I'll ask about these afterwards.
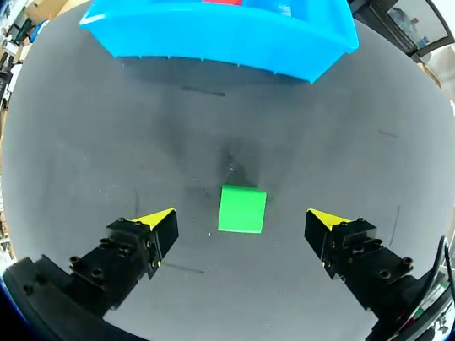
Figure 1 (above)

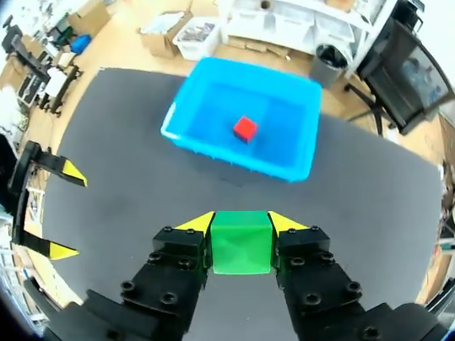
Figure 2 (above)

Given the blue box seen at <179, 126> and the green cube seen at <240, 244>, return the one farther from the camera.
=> the blue box
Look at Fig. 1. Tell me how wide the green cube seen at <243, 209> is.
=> about 28 mm
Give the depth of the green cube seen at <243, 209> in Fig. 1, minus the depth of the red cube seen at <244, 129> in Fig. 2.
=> -178 mm
